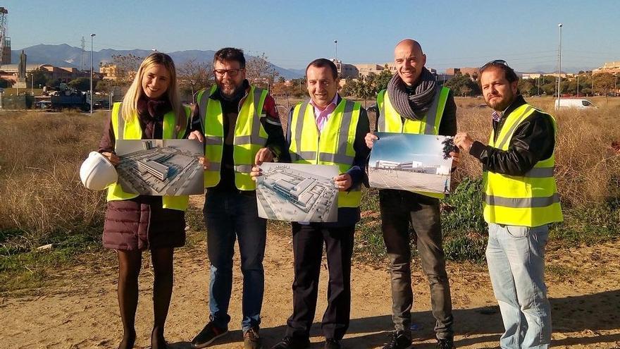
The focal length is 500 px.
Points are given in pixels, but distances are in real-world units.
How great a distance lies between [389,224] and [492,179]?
2.82 feet

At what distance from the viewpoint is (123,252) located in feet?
11.9

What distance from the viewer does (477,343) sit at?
4117 millimetres

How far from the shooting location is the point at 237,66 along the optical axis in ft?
12.4

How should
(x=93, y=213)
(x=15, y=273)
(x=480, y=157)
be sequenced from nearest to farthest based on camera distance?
(x=480, y=157) < (x=15, y=273) < (x=93, y=213)

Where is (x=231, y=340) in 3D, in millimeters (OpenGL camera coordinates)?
(-660, -1397, -4184)

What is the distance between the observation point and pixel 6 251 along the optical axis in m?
6.48

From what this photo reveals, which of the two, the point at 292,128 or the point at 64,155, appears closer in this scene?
the point at 292,128

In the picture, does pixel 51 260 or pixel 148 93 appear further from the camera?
pixel 51 260

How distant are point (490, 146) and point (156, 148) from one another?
2330 mm

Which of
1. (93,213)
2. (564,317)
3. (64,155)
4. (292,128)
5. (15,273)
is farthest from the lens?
(64,155)

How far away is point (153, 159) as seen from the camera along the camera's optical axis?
11.7 feet

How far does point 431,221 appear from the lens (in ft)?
12.1

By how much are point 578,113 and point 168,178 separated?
1476cm

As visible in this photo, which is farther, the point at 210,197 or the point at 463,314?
the point at 463,314

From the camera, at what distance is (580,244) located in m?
6.78

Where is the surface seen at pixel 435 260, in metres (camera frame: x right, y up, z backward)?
(0.94, -0.65, -3.74)

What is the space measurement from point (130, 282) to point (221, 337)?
0.96m

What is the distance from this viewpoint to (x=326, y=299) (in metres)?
5.16

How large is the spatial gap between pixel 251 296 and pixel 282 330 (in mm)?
605

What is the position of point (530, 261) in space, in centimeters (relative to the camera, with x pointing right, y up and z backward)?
(143, -57, -322)

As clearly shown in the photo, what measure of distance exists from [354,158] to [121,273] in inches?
76.2

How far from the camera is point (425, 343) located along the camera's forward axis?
4086 mm
